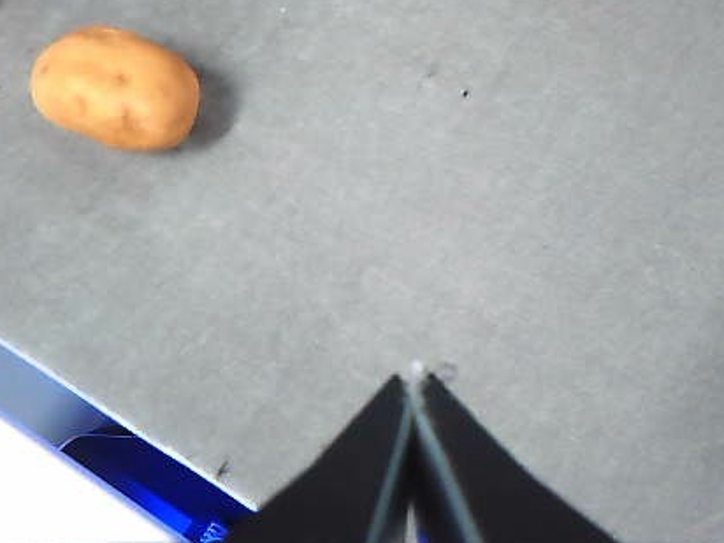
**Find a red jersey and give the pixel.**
no red jersey in this image

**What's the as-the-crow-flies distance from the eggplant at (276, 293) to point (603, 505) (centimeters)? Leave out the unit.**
can't see any eggplant

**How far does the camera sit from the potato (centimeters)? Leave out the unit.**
41.7

